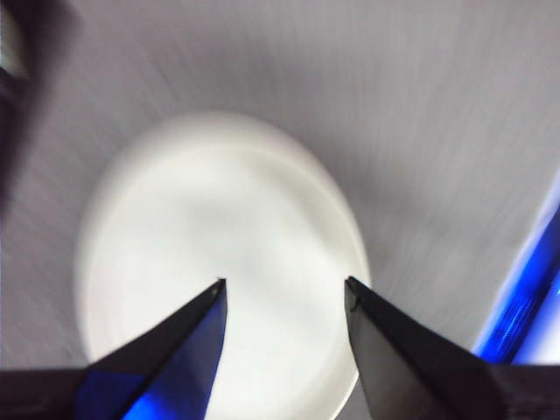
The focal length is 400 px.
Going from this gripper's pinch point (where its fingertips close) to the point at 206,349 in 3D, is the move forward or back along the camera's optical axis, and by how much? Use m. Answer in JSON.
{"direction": "back", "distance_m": 0.027}

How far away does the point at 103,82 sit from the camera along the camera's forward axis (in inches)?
12.85

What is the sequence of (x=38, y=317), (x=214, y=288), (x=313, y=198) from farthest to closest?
(x=38, y=317) → (x=313, y=198) → (x=214, y=288)

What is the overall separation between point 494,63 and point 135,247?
26.3 centimetres

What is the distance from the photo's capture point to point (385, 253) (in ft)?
0.81

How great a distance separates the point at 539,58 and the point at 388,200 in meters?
0.11

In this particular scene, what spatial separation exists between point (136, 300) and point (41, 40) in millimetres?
220

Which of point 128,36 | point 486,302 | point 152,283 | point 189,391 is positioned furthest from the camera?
point 128,36

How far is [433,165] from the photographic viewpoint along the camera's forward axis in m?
0.24

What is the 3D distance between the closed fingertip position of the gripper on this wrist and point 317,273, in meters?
0.12

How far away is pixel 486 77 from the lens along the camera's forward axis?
0.760 feet

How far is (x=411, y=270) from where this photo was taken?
0.24 meters

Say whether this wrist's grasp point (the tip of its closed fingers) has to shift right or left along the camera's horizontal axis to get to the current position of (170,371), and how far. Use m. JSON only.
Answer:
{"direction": "left", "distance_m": 0.024}

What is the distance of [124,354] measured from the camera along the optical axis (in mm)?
85

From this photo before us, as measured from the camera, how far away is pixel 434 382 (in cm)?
7.2

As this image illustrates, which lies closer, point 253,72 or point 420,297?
point 420,297

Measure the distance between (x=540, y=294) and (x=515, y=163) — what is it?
75mm

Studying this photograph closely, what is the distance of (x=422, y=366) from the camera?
7.8 cm

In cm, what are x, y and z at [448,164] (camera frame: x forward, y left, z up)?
(23.8, -9.7, 2.7)

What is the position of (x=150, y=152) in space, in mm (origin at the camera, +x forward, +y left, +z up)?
(311, 106, 45)

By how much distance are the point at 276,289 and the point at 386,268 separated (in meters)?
0.07

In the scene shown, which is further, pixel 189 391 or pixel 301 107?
pixel 301 107

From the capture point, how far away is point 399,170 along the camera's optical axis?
24.7 cm

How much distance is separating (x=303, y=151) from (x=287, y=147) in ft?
0.04

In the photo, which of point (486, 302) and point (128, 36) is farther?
point (128, 36)

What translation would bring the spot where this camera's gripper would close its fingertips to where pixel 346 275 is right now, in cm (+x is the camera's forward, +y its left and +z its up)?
(11.4, -3.7, -1.3)

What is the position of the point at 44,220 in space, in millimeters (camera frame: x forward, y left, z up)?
(344, 209, -9)
